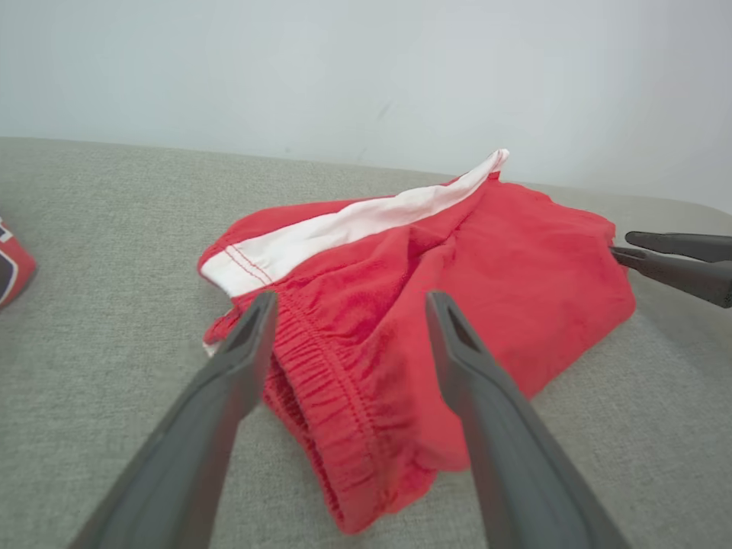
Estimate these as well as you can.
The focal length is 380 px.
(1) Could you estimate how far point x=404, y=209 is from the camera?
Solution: 23.2 centimeters
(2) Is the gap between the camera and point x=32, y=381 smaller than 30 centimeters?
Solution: yes
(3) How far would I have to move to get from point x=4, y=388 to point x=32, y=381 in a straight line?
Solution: 0.9 centimeters
